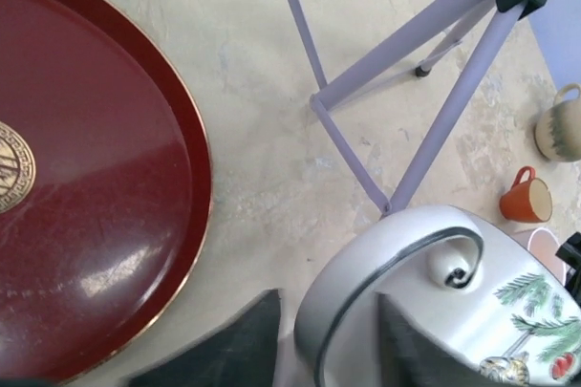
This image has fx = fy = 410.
**Along the tool's pointing axis, how far past the tip is the red plate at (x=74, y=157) in cm? No need to be exact.**
Approx. 16 centimeters.

